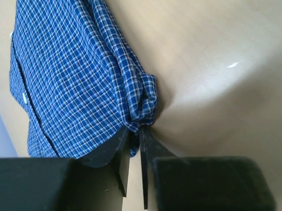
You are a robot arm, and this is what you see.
[INFO] distance camera to the fabric there @ <135, 132> (cm): 13.2
[INFO] straight-line distance the point at <118, 101> to the fabric there @ <135, 132> (cm): 2.7
[INFO] the point at <196, 103> z-depth (cm): 11.5
[INFO] farther from viewpoint the point at <118, 101> vs the point at <253, 120>: point at <118, 101>
[INFO] the point at <204, 102> camera range (cm): 11.1
[INFO] viewer distance to the point at <216, 179> (cm): 3.1
[INFO] the point at <95, 23>-the point at <269, 141> closer to camera: point at <269, 141>
[INFO] measured distance the point at <216, 179> to the point at <196, 103> (cm): 8.9
